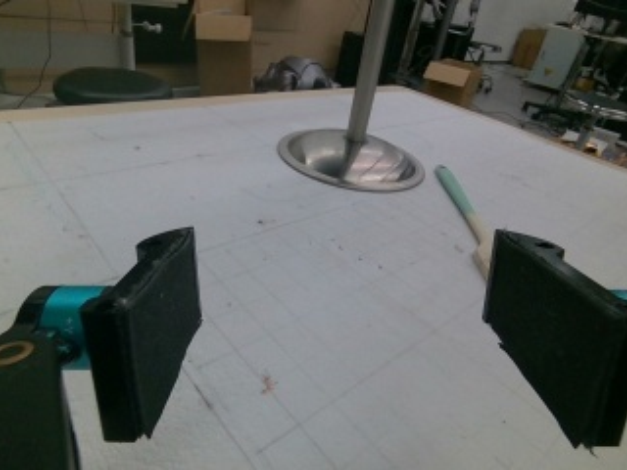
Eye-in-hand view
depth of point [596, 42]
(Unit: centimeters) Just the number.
336.6

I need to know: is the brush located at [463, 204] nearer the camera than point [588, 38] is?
yes

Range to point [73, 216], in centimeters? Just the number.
26.8

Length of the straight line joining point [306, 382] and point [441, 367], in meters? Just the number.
0.070

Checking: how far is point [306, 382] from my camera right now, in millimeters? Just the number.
189

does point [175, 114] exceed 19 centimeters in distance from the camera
yes

